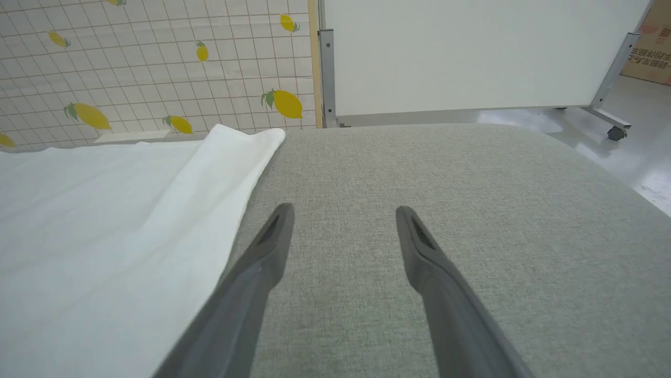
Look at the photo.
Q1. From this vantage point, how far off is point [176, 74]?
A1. approx. 699 millimeters

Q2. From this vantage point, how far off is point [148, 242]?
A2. approx. 162 millimeters

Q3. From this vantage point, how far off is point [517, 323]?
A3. approx. 127 millimeters

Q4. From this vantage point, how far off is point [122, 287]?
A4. approx. 137 millimeters

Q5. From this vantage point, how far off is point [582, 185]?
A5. approx. 233 millimeters

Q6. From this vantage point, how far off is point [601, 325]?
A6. approx. 133 millimeters

